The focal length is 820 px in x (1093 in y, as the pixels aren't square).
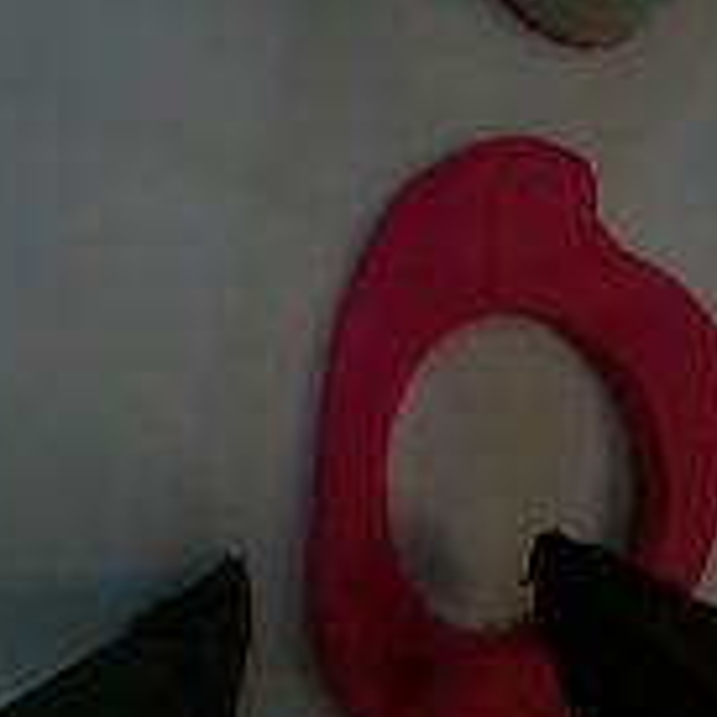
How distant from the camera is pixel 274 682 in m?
0.148

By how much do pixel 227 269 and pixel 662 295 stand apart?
0.280 ft

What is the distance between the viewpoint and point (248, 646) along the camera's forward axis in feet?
0.478

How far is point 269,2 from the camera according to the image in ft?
0.509

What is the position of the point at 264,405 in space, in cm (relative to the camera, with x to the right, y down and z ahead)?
(-1.8, 0.7, 15.2)

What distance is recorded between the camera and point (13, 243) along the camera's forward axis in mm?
142

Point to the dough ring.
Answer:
(520, 416)

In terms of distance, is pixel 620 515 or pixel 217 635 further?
pixel 620 515

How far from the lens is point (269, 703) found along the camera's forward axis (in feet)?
0.485

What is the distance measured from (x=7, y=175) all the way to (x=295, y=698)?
0.086 meters

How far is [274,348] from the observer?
0.153 metres

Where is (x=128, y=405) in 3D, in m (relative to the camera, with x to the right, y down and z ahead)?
(-0.041, 0.006, 0.146)

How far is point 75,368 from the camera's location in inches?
5.67

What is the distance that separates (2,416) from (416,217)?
7.8cm

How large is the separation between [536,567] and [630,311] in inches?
1.82

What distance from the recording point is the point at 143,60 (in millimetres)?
149
